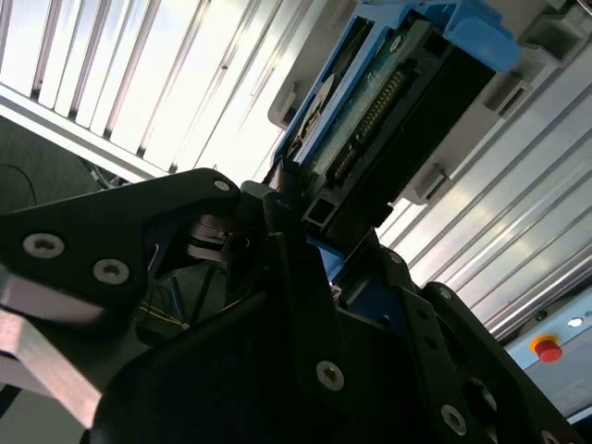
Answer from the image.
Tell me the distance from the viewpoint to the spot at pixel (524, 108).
Somewhere near 0.372m.

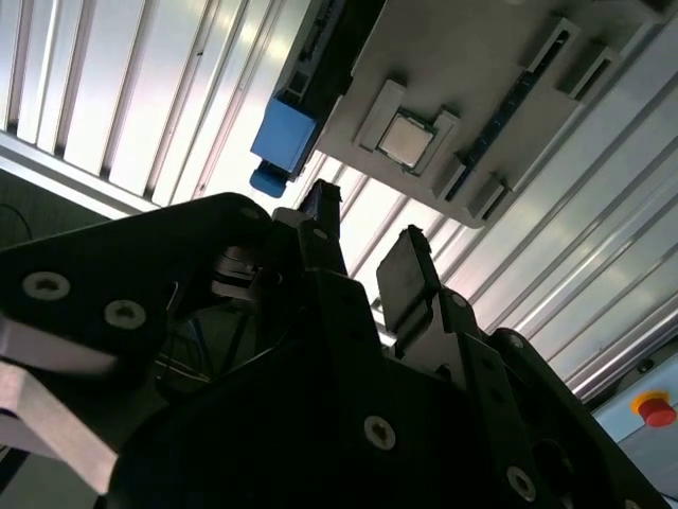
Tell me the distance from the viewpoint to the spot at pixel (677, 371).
Somewhere near 0.400m.

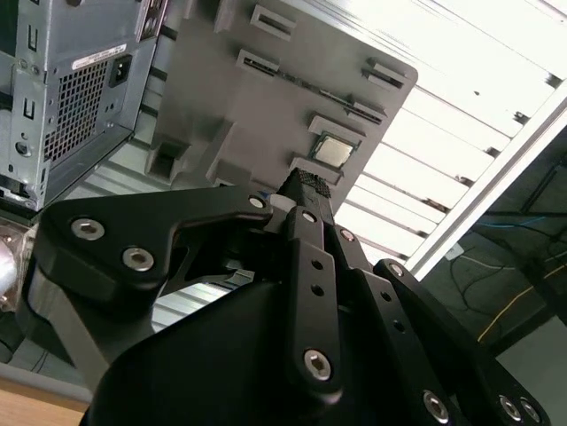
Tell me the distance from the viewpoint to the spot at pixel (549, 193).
Somewhere near 1.268m.

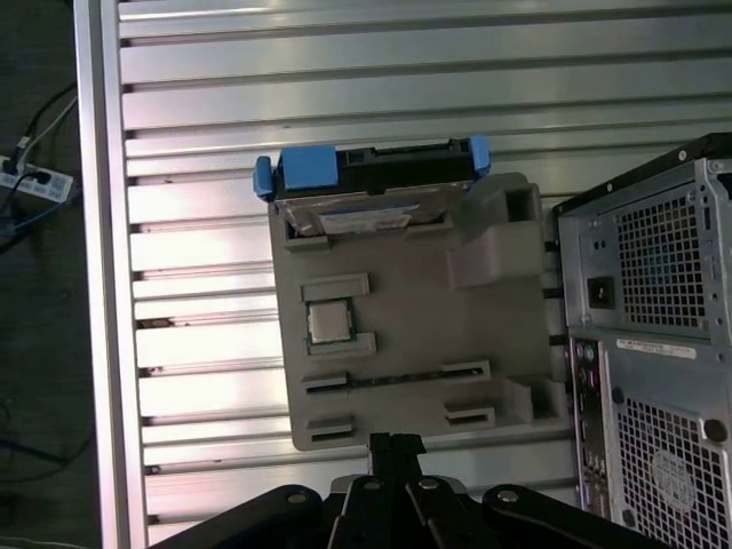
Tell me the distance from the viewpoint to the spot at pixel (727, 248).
Somewhere near 0.210m.

